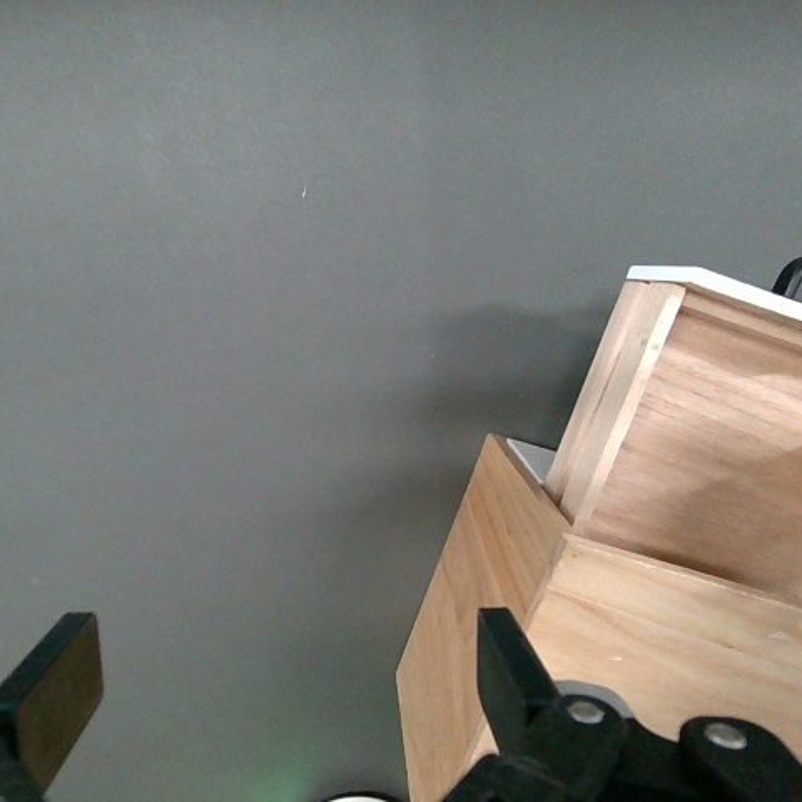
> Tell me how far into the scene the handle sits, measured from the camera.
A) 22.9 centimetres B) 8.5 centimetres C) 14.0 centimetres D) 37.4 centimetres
D
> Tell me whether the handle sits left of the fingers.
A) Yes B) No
B
